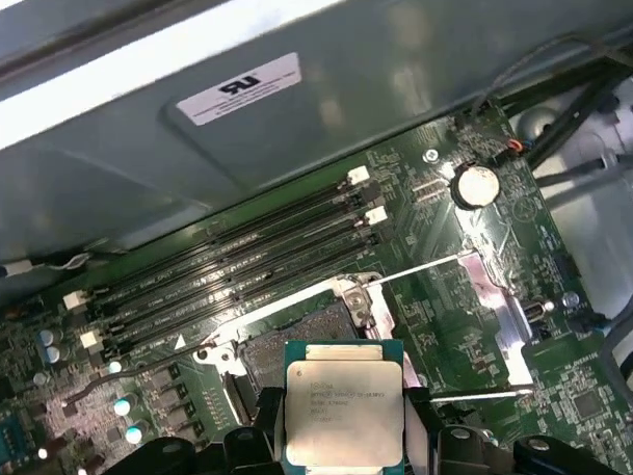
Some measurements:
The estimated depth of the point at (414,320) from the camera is 206 mm.
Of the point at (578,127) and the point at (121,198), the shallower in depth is the point at (121,198).
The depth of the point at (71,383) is 209 mm.
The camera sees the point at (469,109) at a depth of 202 mm.
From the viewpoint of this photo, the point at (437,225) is 208 mm away.
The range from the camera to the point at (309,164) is 203 mm.
